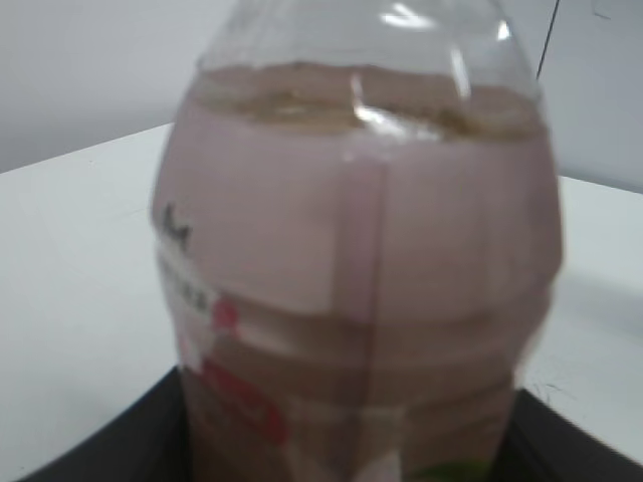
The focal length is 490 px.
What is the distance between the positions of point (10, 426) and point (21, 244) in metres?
0.158

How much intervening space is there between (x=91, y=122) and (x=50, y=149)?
2.04 inches

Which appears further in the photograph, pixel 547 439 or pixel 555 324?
pixel 555 324

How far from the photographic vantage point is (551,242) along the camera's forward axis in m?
0.370

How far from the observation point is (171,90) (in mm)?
601

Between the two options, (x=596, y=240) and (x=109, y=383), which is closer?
(x=109, y=383)

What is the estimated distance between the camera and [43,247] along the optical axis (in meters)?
0.331

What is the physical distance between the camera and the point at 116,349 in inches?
10.04

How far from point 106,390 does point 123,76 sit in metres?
0.415

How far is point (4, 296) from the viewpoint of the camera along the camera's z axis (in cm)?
28.4

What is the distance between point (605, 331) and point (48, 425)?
11.38 inches

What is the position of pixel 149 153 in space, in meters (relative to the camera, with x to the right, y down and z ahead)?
(-0.170, -0.070, 0.489)

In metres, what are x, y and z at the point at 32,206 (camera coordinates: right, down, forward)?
(-0.219, -0.014, 0.379)

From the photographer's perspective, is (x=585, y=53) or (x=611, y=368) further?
(x=585, y=53)

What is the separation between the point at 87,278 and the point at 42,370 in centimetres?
7.7

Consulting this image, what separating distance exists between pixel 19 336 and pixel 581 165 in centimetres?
47.3

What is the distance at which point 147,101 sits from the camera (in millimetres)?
584

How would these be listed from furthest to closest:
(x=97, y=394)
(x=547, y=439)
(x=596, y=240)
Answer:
(x=596, y=240) > (x=97, y=394) > (x=547, y=439)

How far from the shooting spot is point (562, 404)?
238 millimetres

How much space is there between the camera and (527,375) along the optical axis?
0.830 ft

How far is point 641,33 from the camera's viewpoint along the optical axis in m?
0.400

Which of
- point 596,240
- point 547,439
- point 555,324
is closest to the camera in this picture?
point 547,439

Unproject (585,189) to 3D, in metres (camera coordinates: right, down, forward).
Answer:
(0.243, -0.033, 0.459)
